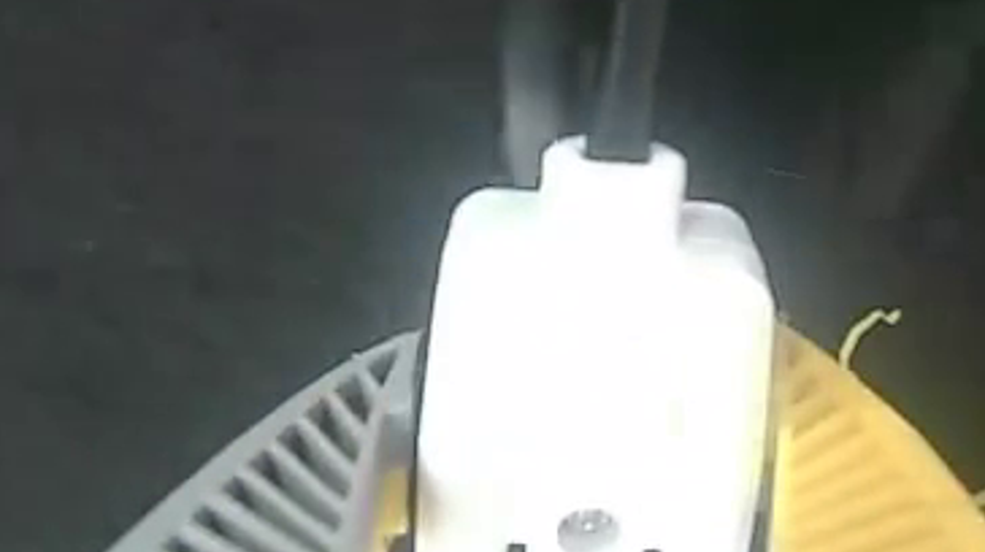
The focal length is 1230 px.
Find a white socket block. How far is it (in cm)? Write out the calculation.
Location: (602, 326)
Edge pixels: (421, 427), (762, 449)
Size in the image = sqrt((762 - 421)**2 + (449 - 427)**2) = 342 px
Real size ~ 3.2 cm
Distance = focal length * real size / size in the image = 1230 * 3.2 / 342 = 11.5 cm
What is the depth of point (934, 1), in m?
0.148
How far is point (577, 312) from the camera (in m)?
0.113
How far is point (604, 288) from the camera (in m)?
0.114
